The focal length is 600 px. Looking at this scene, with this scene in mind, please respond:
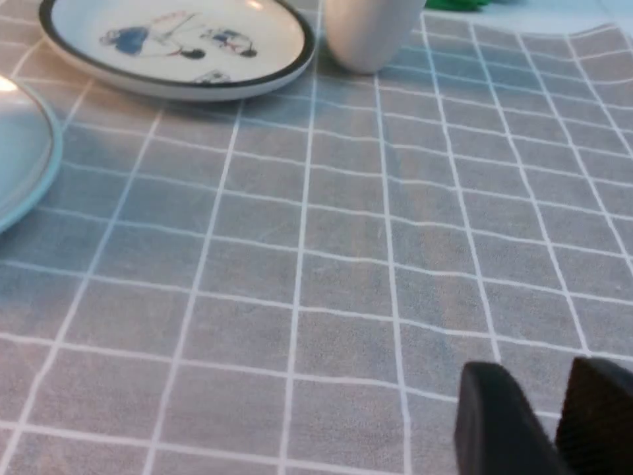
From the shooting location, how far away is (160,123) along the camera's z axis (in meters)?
0.379

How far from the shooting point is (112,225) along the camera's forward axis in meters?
0.306

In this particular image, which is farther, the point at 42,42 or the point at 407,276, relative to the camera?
the point at 42,42

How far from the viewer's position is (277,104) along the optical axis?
0.419 meters

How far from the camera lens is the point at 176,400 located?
24.1cm

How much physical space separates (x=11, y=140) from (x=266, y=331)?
17.8cm

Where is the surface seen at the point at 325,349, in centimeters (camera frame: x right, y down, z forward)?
(0.4, 5.1, 27.2)

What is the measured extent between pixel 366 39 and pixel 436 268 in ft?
0.672

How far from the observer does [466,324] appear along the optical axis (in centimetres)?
30.0

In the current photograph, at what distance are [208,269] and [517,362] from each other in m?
0.157

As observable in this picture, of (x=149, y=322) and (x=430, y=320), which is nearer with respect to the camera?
(x=149, y=322)

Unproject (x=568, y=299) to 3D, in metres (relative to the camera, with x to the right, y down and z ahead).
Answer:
(0.137, 0.034, 0.326)

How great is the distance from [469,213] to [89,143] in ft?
0.755

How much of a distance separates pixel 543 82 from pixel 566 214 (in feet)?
0.606

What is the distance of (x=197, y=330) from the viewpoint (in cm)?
26.8

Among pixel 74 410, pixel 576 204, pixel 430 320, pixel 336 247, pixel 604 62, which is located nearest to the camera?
pixel 74 410

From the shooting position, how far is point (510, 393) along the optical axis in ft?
0.306

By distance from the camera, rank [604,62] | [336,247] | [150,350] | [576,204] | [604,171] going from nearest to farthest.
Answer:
[150,350] → [336,247] → [576,204] → [604,171] → [604,62]

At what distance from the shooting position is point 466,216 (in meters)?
0.364

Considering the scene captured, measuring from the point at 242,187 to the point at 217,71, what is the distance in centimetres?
12.3

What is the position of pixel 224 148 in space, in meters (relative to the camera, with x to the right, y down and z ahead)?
(-0.057, -0.055, 0.372)

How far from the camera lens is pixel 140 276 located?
0.285 metres
